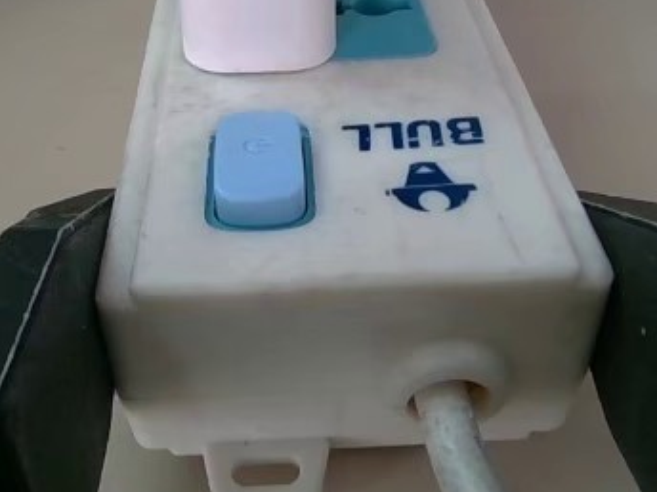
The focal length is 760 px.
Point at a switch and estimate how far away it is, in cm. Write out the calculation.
Location: (258, 166)
Endpoints: (212, 169), (304, 169)
Size in the image = 304 - 212 = 92 px
Physical size ≈ 1.1 cm
Distance from the camera = focal length × physical size / size in the image = 760 × 1.1 / 92 = 9.1 cm
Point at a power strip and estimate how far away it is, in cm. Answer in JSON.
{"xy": [436, 256], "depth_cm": 8.1}
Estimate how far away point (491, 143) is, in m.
0.095
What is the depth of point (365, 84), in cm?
10.5
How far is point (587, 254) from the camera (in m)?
0.080
